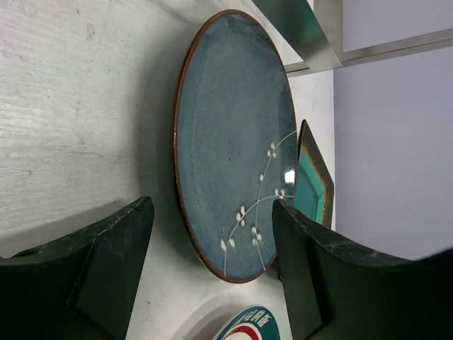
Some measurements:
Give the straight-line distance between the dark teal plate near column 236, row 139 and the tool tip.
10.2 centimetres
